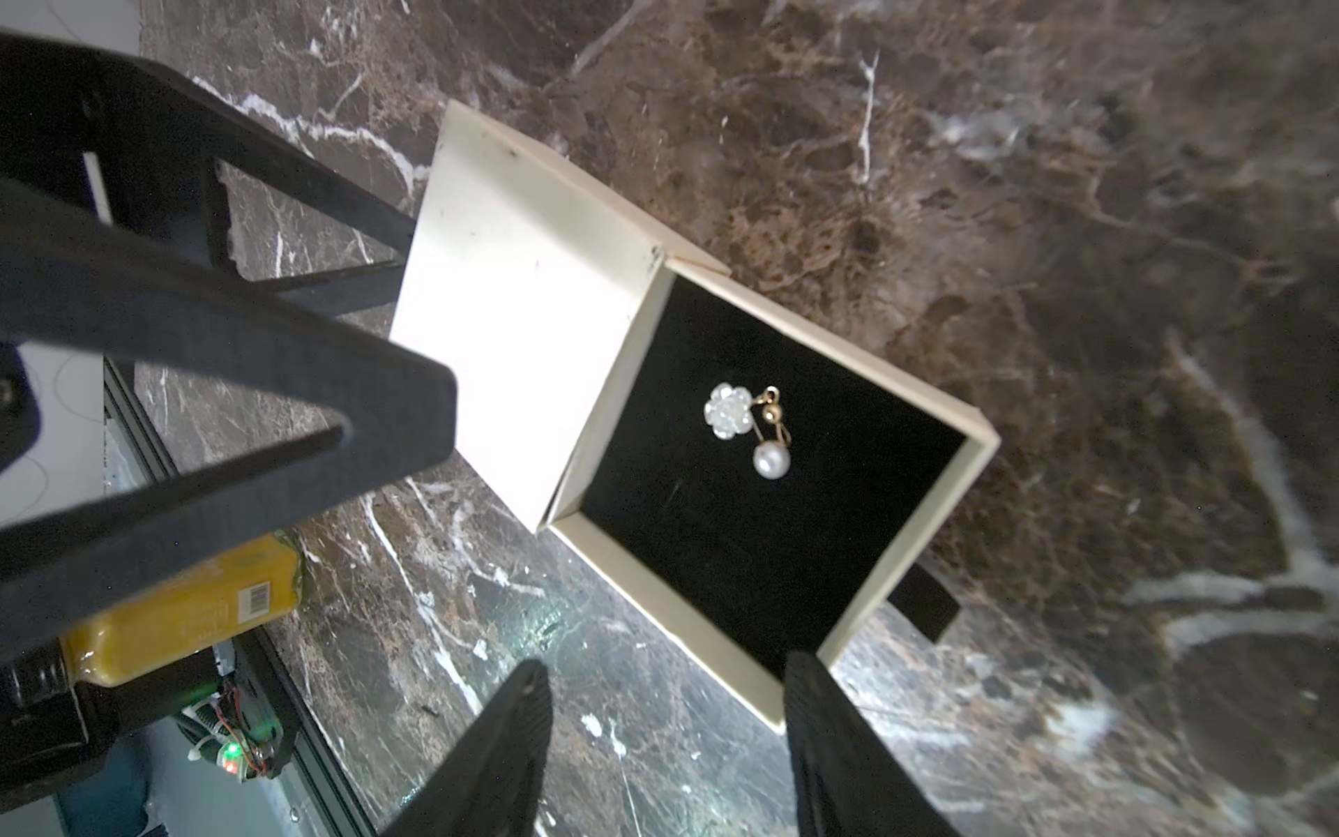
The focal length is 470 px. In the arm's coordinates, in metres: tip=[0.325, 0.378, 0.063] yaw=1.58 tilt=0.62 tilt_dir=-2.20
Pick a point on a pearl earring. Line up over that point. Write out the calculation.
Pearl earring: pixel (727, 411)
Spot straight below the gripper: (710, 636)
Offset right in the image: about 0.001 m
Offset up in the image: about 0.050 m
Image right, in the arm's axes = (cos(yaw), sin(yaw)) = (cos(1.58), sin(1.58)) = (-0.009, 1.000)
Image up, in the arm's axes = (-sin(yaw), cos(yaw)) = (-1.000, -0.009)
Move = offset right * image right + offset up * image up = 0.001 * (-0.009, 1.000) + 0.050 * (-1.000, -0.009) = (-0.050, 0.001) m
Goal = tip + move = (0.325, 0.378) + (-0.050, 0.001) = (0.275, 0.379) m
Distance to move = sqrt((-0.050)^2 + 0.001^2) = 0.050 m
Already lined up (within 0.02 m)? 0.050 >= 0.02, so no
